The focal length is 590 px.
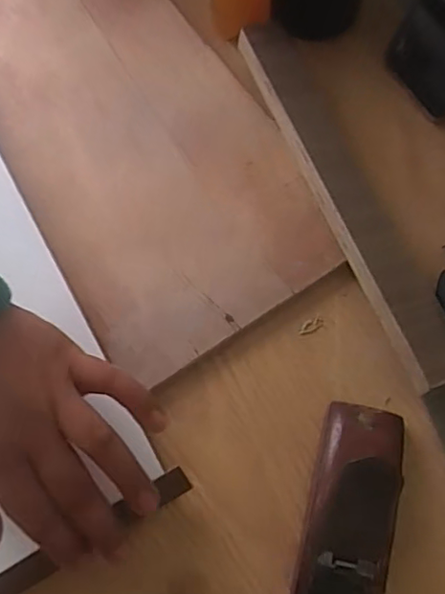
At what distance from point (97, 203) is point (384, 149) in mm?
220

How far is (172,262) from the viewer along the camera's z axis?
41.6 cm

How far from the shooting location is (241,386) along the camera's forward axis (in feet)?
1.306

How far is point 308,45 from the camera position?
47.8 cm

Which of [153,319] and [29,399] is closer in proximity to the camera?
[29,399]

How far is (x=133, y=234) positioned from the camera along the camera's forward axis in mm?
423

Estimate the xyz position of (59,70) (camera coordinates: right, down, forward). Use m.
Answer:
(-0.133, -0.186, 0.478)

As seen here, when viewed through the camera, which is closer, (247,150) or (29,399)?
(29,399)

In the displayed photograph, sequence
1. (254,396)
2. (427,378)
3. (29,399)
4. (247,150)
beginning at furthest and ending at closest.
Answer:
1. (247,150)
2. (254,396)
3. (427,378)
4. (29,399)

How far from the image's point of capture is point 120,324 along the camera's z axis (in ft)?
1.314

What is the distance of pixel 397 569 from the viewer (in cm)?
35.1

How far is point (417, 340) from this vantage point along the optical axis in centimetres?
36.5

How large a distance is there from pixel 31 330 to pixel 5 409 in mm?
50

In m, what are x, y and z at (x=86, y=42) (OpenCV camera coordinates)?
(-0.114, -0.214, 0.489)

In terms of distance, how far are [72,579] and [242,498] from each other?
0.373 feet

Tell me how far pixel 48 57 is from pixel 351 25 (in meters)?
0.254

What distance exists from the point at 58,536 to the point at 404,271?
0.853ft

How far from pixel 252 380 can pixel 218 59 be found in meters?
0.259

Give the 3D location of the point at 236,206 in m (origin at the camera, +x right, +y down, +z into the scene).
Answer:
(0.011, -0.067, 0.431)

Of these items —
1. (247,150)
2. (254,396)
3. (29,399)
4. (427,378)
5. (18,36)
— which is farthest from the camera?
(18,36)

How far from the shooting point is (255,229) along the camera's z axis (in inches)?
16.74

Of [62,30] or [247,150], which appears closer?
[247,150]

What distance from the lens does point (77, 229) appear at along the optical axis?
0.423 meters
